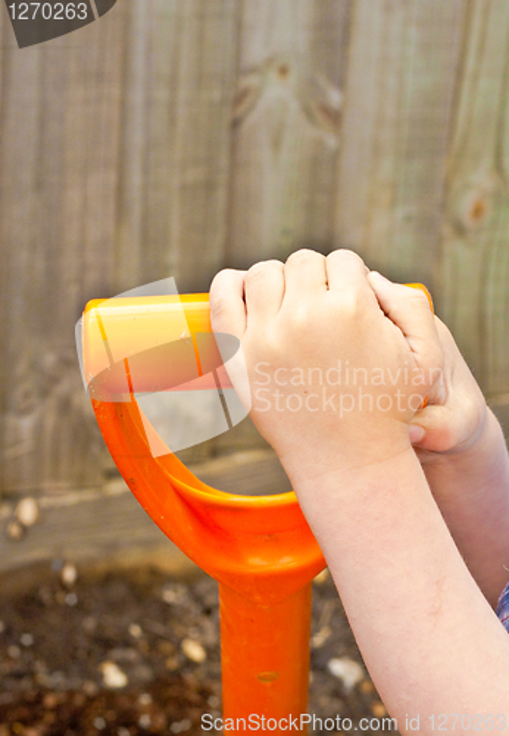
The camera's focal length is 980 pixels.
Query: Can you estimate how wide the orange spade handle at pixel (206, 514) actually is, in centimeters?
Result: 13.1cm
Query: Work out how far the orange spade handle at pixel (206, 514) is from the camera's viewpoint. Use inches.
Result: 15.0in
